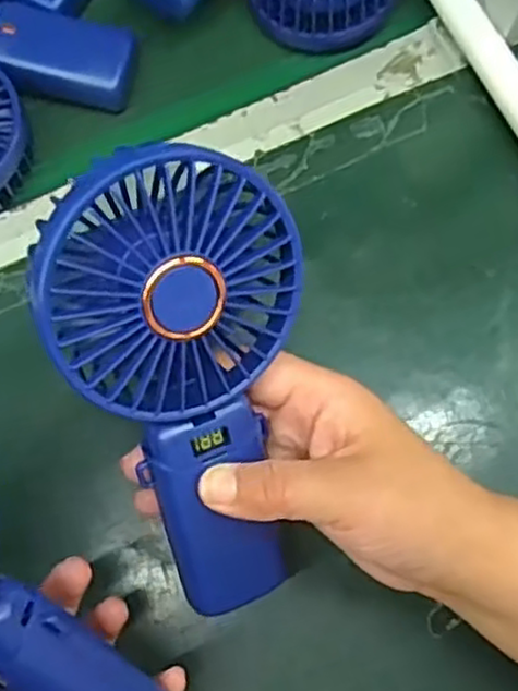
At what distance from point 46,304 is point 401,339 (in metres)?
0.239

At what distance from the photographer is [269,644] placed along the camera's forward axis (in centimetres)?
38.4

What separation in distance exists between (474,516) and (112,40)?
325 mm

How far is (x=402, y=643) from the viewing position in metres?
0.387

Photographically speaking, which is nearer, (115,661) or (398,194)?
(115,661)

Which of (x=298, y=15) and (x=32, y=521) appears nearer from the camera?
(x=32, y=521)

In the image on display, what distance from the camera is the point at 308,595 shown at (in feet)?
1.283

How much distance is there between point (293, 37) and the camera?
1.527ft

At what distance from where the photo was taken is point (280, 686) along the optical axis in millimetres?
379

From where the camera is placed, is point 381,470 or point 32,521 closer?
point 381,470

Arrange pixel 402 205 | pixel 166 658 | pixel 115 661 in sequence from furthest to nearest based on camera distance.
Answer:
pixel 402 205, pixel 166 658, pixel 115 661

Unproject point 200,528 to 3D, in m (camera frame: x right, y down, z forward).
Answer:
(-0.023, 0.070, 0.297)

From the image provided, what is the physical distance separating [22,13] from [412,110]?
8.95 inches

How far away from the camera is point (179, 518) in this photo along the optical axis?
0.964ft

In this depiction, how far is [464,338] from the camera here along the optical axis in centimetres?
43.0

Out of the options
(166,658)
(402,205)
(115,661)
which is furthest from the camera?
(402,205)

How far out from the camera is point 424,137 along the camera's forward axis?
17.95 inches

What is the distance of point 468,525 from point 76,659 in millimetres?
147

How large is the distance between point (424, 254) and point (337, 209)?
2.11 inches

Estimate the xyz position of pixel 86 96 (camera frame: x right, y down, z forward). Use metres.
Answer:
(-0.097, -0.138, 0.446)

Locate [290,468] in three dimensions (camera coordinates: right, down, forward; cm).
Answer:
(1.1, 4.4, 27.9)

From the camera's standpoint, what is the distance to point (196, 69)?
0.476 metres

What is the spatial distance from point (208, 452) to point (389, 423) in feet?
0.219
